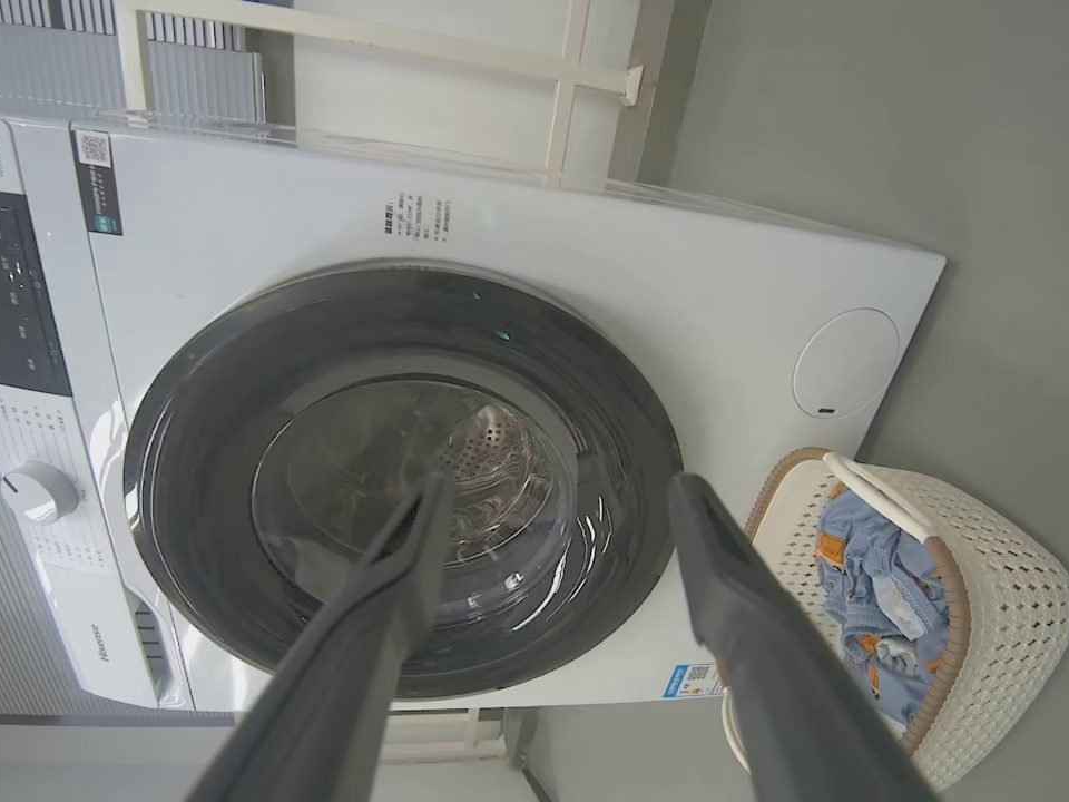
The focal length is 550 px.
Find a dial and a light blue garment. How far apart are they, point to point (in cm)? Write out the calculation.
Dial: at (37, 488), depth ~ 43.5 cm
Light blue garment: at (888, 608), depth ~ 42.9 cm
Gap across the image ~ 68.8 cm
Depth gap = 43.5 - 42.9 = 0.6 cm
Distance = sqrt(gap across the image**2 + depth gap**2) = sqrt(68.8**2 + 0.6**2) = 68.8 cm
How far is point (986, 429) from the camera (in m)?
0.443
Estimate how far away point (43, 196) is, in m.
0.359
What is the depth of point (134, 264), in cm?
37.8
